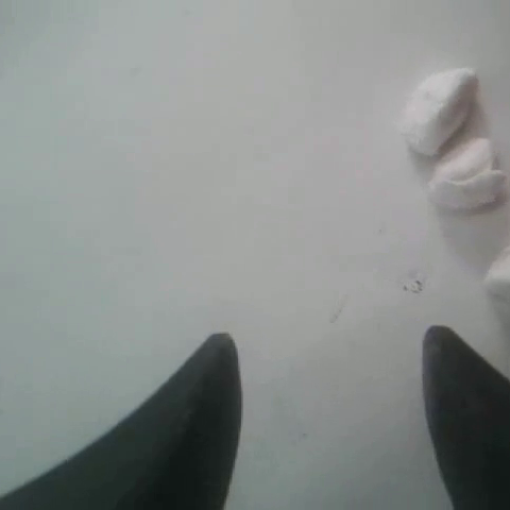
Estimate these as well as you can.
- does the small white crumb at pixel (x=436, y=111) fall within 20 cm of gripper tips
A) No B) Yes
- B) Yes
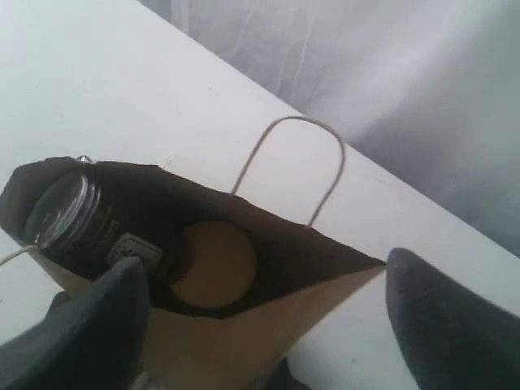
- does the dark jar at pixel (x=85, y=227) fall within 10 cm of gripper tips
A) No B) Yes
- A) No
